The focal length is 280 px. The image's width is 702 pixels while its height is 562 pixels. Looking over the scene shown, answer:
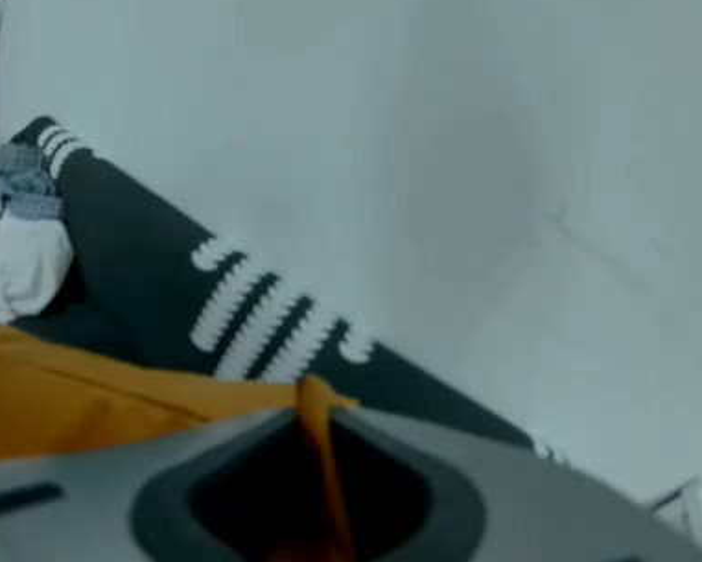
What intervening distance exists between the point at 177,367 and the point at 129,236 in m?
0.258

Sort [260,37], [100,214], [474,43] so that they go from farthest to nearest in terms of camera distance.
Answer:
[100,214] > [260,37] > [474,43]

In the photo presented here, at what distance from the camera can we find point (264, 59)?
0.303 meters

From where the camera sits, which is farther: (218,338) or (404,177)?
(218,338)

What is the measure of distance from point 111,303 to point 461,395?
26.88 inches

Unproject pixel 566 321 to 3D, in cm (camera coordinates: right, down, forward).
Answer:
(30.8, 5.9, 35.3)

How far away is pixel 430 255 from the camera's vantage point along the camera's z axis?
368 millimetres

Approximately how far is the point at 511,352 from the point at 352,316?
25.1 centimetres

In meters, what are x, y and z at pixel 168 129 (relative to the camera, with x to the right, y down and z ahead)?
(-0.310, -0.263, 0.380)

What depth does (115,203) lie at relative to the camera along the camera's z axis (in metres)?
0.397

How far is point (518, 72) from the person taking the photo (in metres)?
0.246

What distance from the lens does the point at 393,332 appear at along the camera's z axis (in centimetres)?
43.4

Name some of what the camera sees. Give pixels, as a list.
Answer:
- orange fabric [67, 384]

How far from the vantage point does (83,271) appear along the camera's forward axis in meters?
0.434

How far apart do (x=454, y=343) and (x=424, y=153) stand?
274 millimetres

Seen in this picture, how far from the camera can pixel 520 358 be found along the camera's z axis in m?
0.396

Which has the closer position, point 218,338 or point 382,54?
point 382,54

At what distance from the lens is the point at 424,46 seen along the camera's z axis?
0.259 meters
